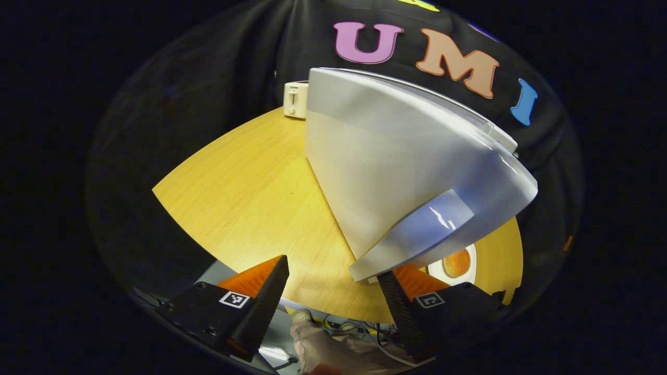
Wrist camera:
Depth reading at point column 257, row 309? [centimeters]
~6.1 cm
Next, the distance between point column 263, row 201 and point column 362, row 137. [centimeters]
~24.2 cm
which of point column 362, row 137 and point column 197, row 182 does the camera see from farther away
point column 197, row 182
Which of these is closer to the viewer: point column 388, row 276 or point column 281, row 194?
point column 388, row 276
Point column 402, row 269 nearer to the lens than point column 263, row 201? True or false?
true
